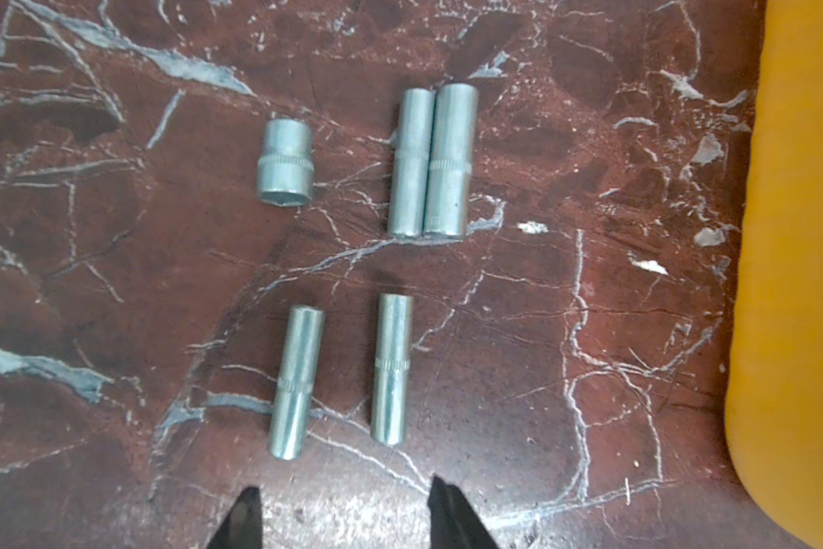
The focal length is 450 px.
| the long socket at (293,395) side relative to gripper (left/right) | left |
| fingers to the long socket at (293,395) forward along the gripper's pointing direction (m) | 0.046 |
